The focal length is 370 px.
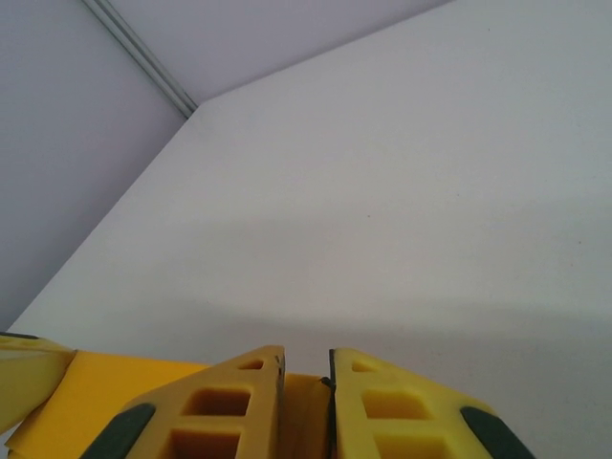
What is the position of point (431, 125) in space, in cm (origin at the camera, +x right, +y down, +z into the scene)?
(10.0, -8.4, 30.2)

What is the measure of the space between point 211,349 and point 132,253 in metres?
0.247

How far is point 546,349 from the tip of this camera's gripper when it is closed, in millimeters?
121

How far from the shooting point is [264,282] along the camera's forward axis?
288 mm

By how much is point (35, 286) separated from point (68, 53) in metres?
0.397

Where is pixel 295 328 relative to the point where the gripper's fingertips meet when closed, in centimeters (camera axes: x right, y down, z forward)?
(-0.9, 2.9, 14.8)

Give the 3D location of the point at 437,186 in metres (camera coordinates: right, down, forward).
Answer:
(0.088, -0.029, 0.254)

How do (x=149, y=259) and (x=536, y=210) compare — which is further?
(x=149, y=259)

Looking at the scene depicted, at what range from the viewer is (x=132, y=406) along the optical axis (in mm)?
65

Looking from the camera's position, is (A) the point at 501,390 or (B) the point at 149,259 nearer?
(A) the point at 501,390

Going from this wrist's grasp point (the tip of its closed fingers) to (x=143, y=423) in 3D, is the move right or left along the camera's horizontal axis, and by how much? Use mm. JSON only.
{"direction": "left", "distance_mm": 28}

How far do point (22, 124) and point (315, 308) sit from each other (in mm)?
605

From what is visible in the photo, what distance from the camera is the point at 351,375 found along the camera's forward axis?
0.076 metres

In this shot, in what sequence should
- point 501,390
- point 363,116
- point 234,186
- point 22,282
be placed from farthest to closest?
point 22,282 > point 234,186 > point 363,116 > point 501,390

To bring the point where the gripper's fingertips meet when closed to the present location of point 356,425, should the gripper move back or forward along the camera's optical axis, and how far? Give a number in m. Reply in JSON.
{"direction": "back", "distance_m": 0.034}

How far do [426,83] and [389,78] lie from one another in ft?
0.187

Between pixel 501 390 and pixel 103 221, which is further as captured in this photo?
pixel 103 221

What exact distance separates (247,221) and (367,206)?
13.1cm

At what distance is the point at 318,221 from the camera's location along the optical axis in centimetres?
30.1

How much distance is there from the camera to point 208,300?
0.312 meters

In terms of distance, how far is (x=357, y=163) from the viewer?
323mm

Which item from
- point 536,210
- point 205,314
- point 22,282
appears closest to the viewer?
point 536,210

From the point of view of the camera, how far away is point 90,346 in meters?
0.371

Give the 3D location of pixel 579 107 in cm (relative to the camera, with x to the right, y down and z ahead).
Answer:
(17.0, -7.6, 23.2)

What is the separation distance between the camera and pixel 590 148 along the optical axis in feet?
0.685

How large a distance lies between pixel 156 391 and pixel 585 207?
0.212m

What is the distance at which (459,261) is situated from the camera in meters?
0.208
